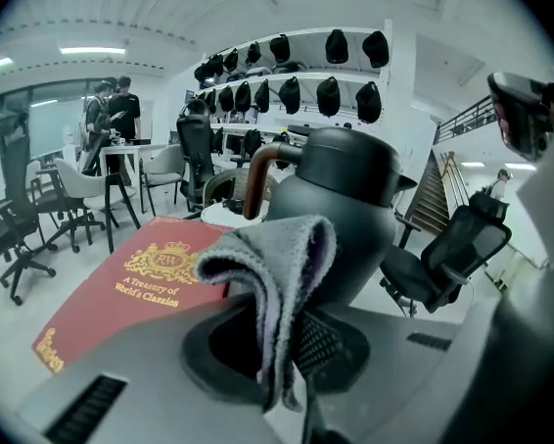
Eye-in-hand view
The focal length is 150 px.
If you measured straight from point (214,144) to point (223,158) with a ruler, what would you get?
17.0 cm
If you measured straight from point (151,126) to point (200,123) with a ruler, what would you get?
389.4 cm
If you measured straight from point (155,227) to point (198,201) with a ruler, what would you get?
107.3 cm
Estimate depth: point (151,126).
275.9 cm
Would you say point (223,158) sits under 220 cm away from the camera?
yes
